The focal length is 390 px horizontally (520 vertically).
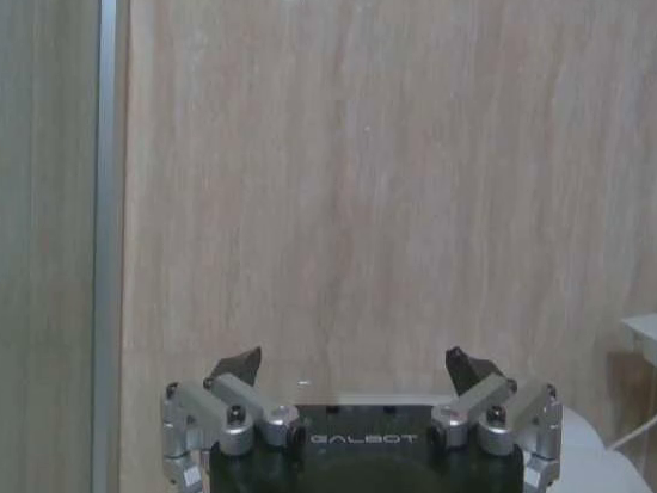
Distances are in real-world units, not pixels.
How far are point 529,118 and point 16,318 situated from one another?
92.4 centimetres

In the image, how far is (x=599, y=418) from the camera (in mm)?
785

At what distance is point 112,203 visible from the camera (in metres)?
0.677

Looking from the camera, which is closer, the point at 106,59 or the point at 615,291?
the point at 106,59

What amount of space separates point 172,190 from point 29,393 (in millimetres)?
329

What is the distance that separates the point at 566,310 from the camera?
76.2cm

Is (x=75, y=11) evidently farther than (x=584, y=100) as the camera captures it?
No

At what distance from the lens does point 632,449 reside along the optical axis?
31.09 inches

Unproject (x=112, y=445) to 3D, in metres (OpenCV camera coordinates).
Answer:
(-0.400, 0.278, 0.734)

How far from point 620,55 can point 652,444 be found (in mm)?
605

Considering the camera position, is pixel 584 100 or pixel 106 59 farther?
pixel 584 100

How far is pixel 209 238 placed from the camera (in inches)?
27.86

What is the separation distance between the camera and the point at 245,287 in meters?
0.715

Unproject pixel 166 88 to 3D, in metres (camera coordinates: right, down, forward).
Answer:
(-0.287, -0.210, 0.695)

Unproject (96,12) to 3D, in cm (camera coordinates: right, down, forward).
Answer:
(-37.7, -28.6, 63.6)

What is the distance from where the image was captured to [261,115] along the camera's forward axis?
69.5 centimetres

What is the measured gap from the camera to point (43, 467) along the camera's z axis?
0.647 m

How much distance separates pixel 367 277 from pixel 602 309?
0.489 meters

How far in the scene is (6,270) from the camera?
2.044ft

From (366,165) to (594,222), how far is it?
0.467 metres

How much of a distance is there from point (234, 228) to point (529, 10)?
0.631 meters
